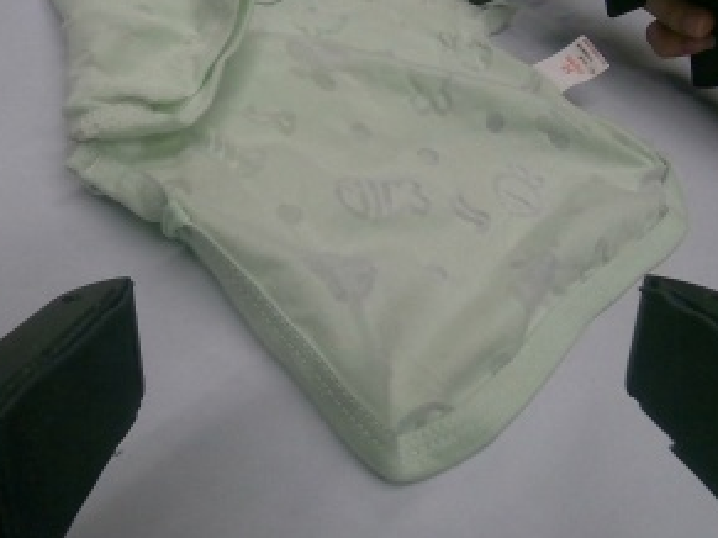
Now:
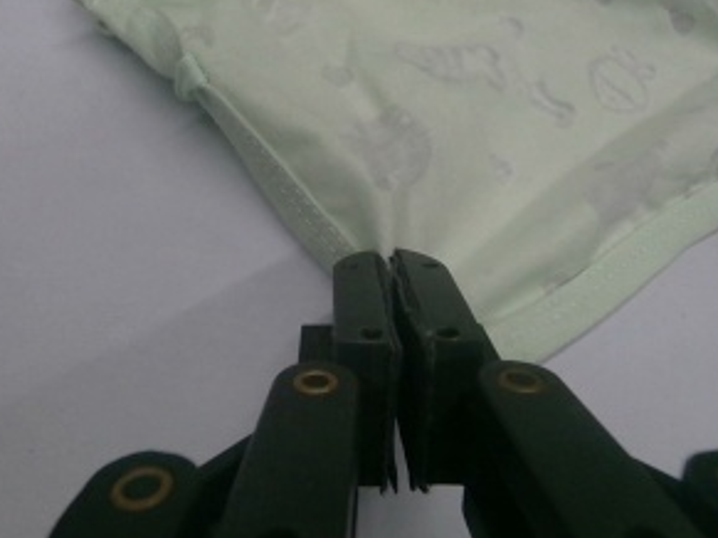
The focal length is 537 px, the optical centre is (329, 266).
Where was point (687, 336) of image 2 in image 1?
[597, 394]
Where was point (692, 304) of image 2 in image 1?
[597, 367]
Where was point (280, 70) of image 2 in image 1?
[244, 209]
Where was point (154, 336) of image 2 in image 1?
[159, 444]
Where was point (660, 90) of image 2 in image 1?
[548, 194]
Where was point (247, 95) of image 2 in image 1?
[221, 232]
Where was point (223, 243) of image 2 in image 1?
[210, 356]
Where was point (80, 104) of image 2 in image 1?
[77, 250]
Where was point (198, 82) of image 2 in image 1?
[184, 222]
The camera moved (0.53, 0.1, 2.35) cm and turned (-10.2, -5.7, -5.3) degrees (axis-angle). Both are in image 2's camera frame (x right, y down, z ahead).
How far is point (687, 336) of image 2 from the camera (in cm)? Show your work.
Same point in image 1: (597, 394)
Lens distortion: small
With the camera's turn undone = (597, 394) rotated by (10.2, 5.7, 5.3) degrees = (649, 327)
Shift in x = 649 - 687 = -38 px
Pixels from centre = 649 - 329 = 320 px
Depth = (focal length * move right - pixels from centre * move ahead) / shift = (537 * 0.53 - 320 * 2.35) / (-38) = (284.61 - 752) / (-38) = -467.39 / (-38) = 12.3 cm
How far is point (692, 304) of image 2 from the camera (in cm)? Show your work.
Same point in image 1: (597, 367)
Lens distortion: small
With the camera's turn undone = (597, 367) rotated by (10.2, 5.7, 5.3) degrees = (654, 301)
Shift in x = 654 - 692 = -38 px
Pixels from centre = 654 - 329 = 325 px
Depth = (focal length * move right - pixels from centre * move ahead) / shift = (537 * 0.53 - 325 * 2.35) / (-38) = (284.61 - 763.75) / (-38) = -479.14 / (-38) = 12.6 cm
